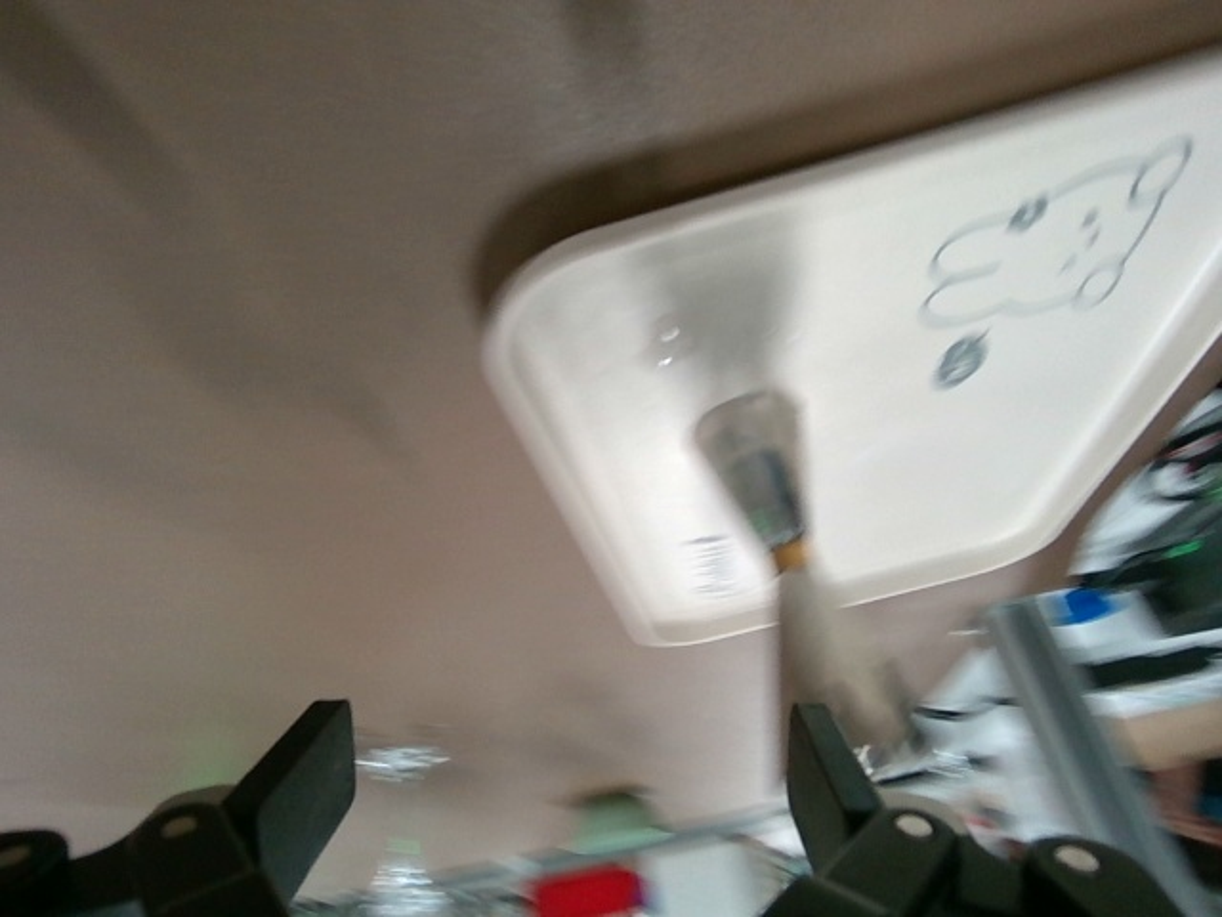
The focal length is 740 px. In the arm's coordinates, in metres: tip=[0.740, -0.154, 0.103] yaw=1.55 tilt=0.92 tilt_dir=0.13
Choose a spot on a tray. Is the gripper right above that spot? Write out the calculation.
Tray: pixel (611, 383)
Going straight down, the gripper lands at: (515, 409)
Error right in the image ~ 0.029 m
Error up in the image ~ 0.001 m
Image right, in the arm's axes = (cos(yaw), sin(yaw)) = (cos(1.55), sin(1.55)) = (0.021, 1.000)
Image up, in the arm's axes = (-sin(yaw), cos(yaw)) = (-1.000, 0.021)
Move = error right * image right + error up * image up = 0.029 * (0.021, 1.000) + 0.001 * (-1.000, 0.021) = (0.000, 0.029) m
Goal = tip + move = (0.740, -0.154) + (0.000, 0.029) = (0.740, -0.125) m
Length of the move = sqrt(0.000**2 + 0.029**2) = 0.029 m
Lined up (within 0.02 m)? 0.029 >= 0.02, so no
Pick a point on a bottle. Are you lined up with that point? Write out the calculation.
Bottle: pixel (758, 459)
Going straight down, the gripper lands at: (515, 409)
Error right in the image ~ 0.076 m
Error up in the image ~ -0.036 m
Image right, in the arm's axes = (cos(yaw), sin(yaw)) = (cos(1.55), sin(1.55)) = (0.021, 1.000)
Image up, in the arm's axes = (-sin(yaw), cos(yaw)) = (-1.000, 0.021)
Move = error right * image right + error up * image up = 0.076 * (0.021, 1.000) + (-0.036) * (-1.000, 0.021) = (0.038, 0.075) m
Goal = tip + move = (0.740, -0.154) + (0.038, 0.075) = (0.778, -0.079) m
Length of the move = sqrt(0.038**2 + 0.075**2) = 0.084 m
Lined up (within 0.02 m)? 0.084 >= 0.02, so no
